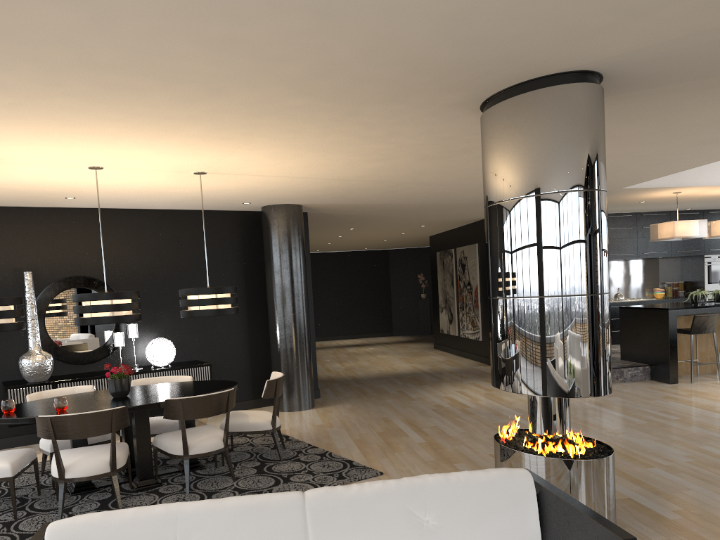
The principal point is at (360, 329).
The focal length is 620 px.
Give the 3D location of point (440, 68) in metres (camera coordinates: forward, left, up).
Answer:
(3.30, -0.43, 1.39)

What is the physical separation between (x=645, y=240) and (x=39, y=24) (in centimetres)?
1161

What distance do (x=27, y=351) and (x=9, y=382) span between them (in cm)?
44

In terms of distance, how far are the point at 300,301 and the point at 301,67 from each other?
5.18 meters

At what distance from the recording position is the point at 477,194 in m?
8.20

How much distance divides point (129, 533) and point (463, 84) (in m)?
2.91

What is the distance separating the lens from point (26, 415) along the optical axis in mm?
4755

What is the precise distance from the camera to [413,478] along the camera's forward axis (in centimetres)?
257

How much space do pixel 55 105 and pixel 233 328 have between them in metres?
5.07

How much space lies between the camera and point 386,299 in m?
19.5

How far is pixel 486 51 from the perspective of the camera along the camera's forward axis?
3.09m

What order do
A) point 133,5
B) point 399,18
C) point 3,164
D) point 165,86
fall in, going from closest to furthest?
point 133,5 → point 399,18 → point 165,86 → point 3,164

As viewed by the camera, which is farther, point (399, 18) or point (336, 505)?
point (399, 18)

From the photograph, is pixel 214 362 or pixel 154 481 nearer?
pixel 154 481

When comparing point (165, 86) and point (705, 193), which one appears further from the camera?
point (705, 193)

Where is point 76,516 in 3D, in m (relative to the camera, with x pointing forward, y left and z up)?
(2.36, 1.08, -0.71)

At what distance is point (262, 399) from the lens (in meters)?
8.70

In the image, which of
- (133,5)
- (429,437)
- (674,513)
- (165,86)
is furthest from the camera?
(429,437)

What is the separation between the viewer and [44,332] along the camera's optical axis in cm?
721

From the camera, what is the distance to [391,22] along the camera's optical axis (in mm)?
2682

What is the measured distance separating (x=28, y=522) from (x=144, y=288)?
3810 mm

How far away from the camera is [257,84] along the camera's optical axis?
3.39 m

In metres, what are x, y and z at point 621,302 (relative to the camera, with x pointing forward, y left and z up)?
(11.91, -5.03, 0.51)
